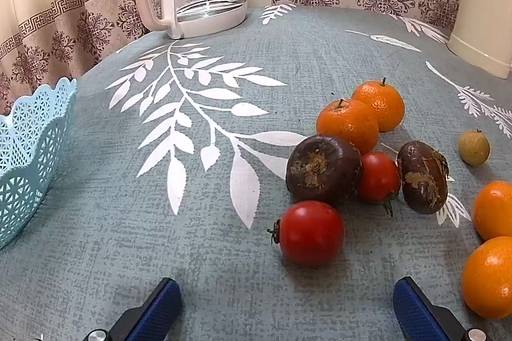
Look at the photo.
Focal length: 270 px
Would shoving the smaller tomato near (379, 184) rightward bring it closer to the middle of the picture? No.
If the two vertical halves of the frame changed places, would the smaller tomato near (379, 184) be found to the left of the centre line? Yes.
